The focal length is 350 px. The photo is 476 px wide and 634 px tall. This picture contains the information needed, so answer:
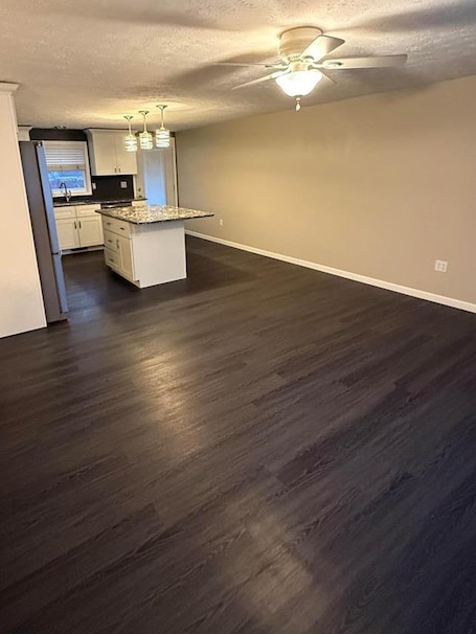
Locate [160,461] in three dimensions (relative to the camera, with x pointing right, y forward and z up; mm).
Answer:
(-426, 1978, -747)

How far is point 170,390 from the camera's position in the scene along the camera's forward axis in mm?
2529

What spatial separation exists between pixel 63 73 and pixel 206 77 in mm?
1141

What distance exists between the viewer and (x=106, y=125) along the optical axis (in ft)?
17.7

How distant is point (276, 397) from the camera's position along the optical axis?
2.48 metres

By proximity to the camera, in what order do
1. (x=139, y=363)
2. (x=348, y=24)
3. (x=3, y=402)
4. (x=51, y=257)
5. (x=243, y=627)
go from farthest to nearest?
(x=51, y=257) > (x=139, y=363) > (x=3, y=402) > (x=348, y=24) > (x=243, y=627)

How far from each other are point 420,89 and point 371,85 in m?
0.52

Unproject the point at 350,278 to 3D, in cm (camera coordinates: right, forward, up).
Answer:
(145, 471, 55)

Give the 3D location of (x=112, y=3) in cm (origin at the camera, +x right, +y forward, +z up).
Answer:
(-56, 134, 141)

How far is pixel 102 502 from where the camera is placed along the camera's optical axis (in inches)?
68.9

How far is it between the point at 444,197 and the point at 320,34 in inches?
94.2

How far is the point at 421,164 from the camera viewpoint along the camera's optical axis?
3.65 m

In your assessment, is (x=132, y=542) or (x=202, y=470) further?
(x=202, y=470)

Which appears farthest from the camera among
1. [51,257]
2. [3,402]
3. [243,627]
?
[51,257]

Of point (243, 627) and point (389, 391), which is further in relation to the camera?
point (389, 391)

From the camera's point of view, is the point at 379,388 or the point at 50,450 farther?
the point at 379,388

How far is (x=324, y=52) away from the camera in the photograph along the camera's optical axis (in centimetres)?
182

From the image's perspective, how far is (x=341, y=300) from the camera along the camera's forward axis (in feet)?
13.2

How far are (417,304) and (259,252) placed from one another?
8.85 feet

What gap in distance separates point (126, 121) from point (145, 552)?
5476mm

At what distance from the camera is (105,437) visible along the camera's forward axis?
2.11m

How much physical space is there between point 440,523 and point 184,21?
2634 mm

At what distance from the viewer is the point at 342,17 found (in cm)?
167
